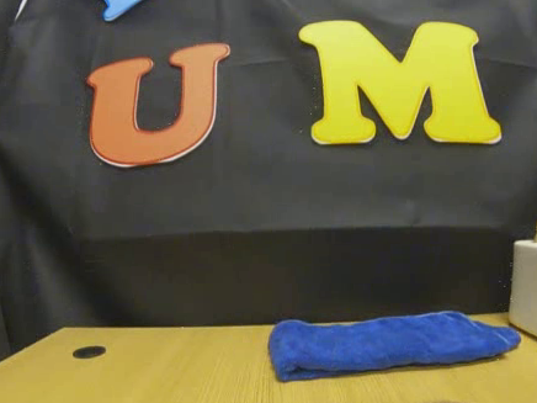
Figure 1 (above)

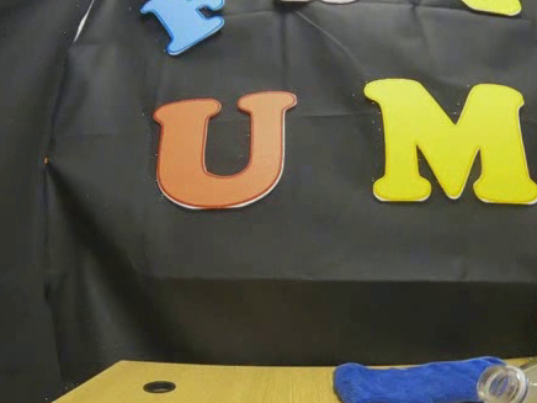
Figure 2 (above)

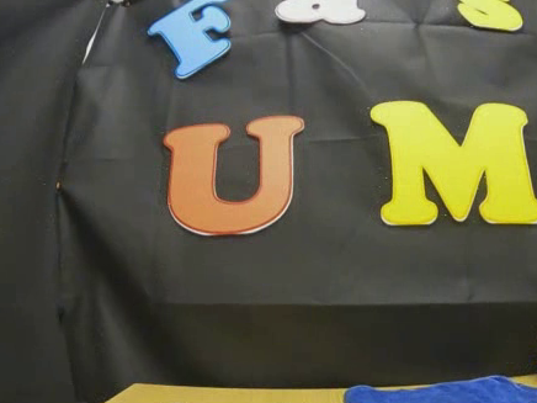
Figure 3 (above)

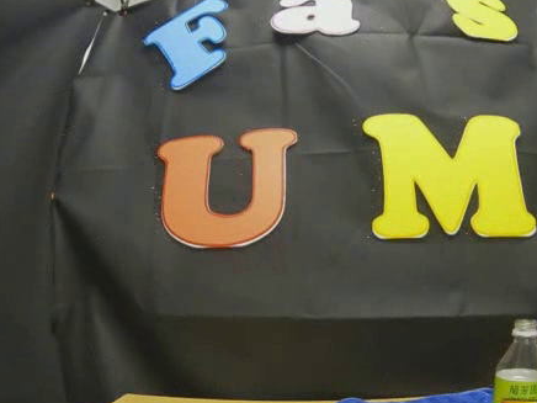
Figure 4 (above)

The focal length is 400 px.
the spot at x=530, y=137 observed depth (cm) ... 73
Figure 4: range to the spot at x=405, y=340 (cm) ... 66
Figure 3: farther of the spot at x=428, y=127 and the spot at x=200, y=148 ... spot at x=200, y=148
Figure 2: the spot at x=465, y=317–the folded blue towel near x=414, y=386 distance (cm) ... 23
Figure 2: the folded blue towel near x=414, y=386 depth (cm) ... 49
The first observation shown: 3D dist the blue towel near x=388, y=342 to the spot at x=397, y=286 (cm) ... 18
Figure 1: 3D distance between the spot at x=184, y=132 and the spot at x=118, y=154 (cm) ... 14
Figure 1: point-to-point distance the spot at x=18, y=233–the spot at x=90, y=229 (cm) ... 22
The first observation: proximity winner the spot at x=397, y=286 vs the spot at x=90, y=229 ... spot at x=397, y=286
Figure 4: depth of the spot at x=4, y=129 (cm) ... 79
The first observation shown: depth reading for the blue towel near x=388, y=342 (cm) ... 47
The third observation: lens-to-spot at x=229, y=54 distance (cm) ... 99
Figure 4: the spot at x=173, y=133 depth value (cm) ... 96
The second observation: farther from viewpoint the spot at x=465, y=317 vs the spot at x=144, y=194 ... spot at x=144, y=194
